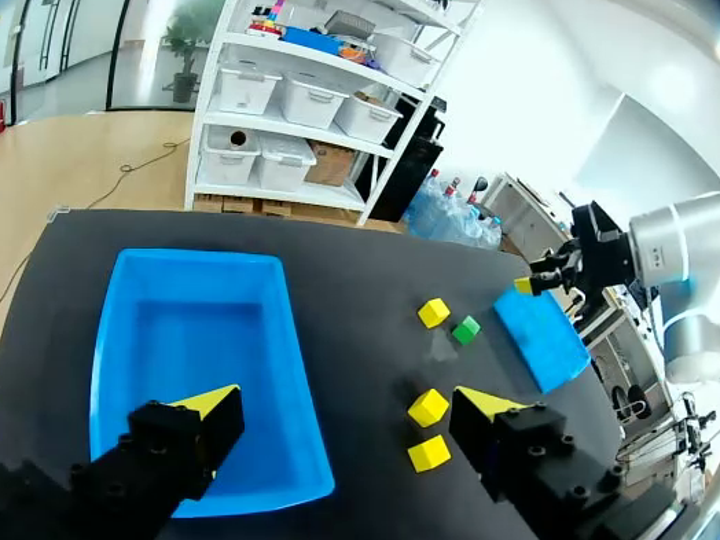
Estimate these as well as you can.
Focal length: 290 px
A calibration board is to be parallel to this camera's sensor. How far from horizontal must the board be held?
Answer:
52°
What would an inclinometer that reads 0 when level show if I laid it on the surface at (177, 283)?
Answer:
87°
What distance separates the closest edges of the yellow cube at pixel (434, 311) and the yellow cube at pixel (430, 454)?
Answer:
0.18 m
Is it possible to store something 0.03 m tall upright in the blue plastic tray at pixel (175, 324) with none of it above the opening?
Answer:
Yes
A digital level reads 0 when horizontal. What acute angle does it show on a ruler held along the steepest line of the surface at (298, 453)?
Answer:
85°
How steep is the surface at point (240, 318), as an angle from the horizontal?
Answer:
1°
